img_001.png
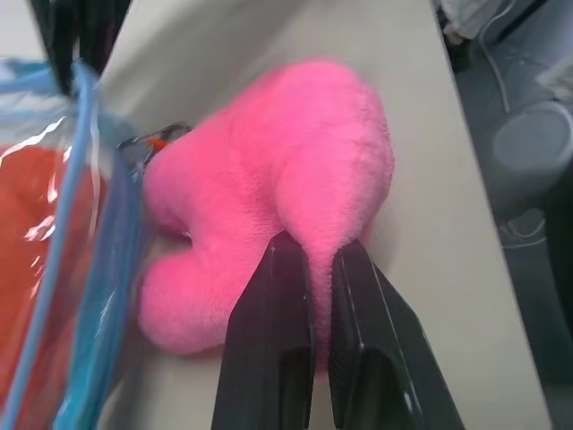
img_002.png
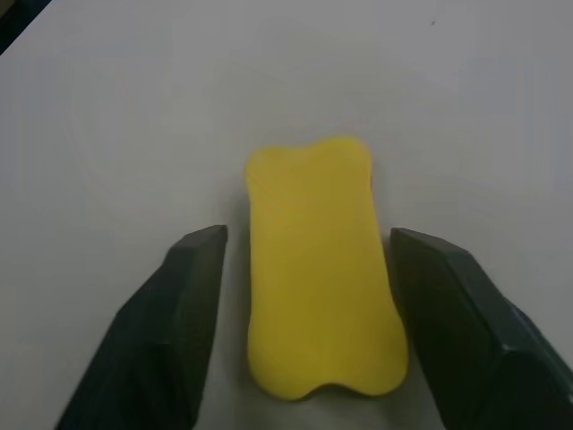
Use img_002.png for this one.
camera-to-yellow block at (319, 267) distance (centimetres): 9
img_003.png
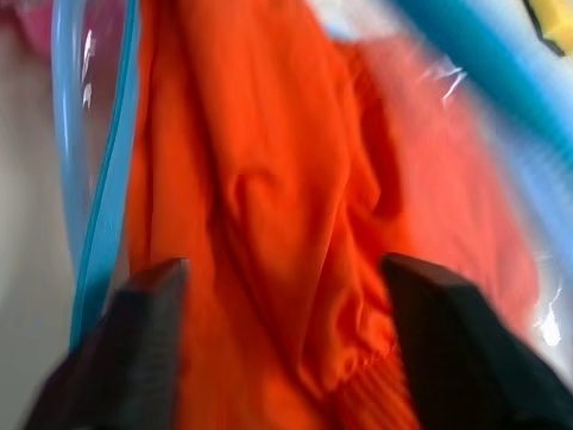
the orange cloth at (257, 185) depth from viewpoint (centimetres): 12
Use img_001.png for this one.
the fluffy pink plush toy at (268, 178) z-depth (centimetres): 10
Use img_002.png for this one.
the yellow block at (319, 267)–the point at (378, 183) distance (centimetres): 4
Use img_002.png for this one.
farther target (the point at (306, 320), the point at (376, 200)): point at (376, 200)
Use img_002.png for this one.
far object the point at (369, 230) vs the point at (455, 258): point at (369, 230)
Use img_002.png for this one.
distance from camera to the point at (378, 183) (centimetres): 11
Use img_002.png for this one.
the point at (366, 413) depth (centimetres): 8
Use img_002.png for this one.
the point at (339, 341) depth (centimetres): 8
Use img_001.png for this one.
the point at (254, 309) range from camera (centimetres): 6
